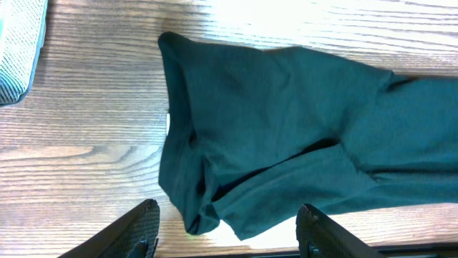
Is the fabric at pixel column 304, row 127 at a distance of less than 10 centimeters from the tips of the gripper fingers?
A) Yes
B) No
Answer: B)
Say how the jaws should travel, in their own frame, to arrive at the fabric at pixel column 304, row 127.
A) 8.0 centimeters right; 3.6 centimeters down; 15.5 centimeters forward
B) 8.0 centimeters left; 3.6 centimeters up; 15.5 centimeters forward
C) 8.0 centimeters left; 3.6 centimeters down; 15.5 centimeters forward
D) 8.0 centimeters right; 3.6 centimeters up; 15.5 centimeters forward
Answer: A)
